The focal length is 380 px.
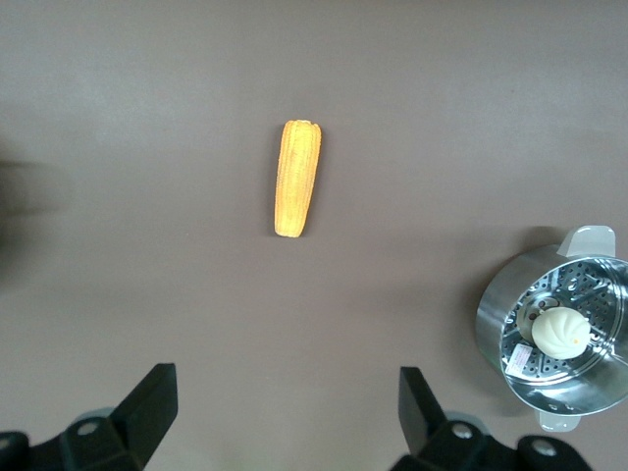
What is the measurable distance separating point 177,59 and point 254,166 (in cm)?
17.0

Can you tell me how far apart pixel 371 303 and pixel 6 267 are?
537mm

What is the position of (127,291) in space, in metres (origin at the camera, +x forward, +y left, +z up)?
(0.560, 0.281, -0.081)

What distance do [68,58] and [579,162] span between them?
71.8 cm

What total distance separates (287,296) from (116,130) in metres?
0.332

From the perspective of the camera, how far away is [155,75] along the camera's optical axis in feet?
1.637

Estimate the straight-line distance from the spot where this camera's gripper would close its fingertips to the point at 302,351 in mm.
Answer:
444

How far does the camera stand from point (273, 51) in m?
0.499

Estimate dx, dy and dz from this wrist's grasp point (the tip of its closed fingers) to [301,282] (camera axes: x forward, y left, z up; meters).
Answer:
(0.404, 0.011, -0.007)

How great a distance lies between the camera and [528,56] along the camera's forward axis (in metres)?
0.512

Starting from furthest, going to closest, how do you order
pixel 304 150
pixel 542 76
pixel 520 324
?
pixel 520 324
pixel 542 76
pixel 304 150

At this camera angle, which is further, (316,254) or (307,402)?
(307,402)

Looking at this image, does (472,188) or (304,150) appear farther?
(472,188)

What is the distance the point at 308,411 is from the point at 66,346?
389 millimetres

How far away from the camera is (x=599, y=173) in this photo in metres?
0.550

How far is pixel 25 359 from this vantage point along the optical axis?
22.68 inches

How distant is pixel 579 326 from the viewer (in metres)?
0.549

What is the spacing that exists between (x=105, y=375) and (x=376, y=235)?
47.2cm

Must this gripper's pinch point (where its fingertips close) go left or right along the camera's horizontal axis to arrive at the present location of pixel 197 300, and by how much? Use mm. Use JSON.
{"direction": "left", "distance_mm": 167}

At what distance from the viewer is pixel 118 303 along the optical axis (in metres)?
0.563

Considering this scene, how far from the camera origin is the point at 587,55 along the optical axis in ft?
1.690

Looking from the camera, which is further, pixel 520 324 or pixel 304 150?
pixel 520 324

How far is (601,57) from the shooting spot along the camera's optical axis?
1.694 feet

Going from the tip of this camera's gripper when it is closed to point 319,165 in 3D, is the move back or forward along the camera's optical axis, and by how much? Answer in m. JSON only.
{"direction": "forward", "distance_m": 0.369}

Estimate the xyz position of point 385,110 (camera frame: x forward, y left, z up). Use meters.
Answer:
(0.520, -0.094, 0.174)

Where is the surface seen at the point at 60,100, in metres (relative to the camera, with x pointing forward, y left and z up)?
(0.501, 0.341, 0.182)

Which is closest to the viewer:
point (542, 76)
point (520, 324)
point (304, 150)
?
point (304, 150)
